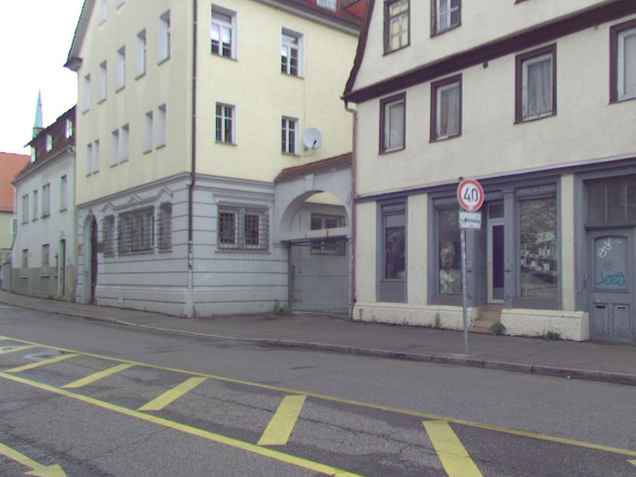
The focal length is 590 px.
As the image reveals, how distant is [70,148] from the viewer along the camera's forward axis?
29.4 meters

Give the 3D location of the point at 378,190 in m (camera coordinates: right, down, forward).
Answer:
(1.76, -1.32, 16.94)

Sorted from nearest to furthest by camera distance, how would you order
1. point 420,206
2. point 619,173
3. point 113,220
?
point 619,173 < point 420,206 < point 113,220

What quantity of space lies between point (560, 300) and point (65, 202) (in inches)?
1047

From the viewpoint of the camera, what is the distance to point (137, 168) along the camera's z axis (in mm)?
22740

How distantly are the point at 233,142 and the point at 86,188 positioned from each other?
1003 centimetres

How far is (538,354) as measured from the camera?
10322mm

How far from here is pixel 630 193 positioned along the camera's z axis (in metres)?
13.4

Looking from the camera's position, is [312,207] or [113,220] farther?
[113,220]

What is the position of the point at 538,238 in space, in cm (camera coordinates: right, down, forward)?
(500, -1, 1299)

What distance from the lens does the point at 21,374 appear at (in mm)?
9159

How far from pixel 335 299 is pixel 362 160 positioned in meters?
6.97

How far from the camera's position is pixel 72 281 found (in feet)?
96.3

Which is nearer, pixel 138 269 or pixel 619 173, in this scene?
pixel 619 173

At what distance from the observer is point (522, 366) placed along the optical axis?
932 centimetres

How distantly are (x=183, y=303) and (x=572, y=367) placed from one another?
1324 cm

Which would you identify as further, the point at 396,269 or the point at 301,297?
the point at 301,297

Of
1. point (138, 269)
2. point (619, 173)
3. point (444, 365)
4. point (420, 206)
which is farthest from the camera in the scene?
point (138, 269)

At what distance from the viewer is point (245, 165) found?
20733 mm

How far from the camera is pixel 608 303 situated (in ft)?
38.0

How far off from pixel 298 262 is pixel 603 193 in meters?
11.8

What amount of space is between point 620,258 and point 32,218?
34.4 m

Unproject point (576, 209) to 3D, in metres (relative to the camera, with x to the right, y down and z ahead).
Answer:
(5.42, -0.60, 11.98)
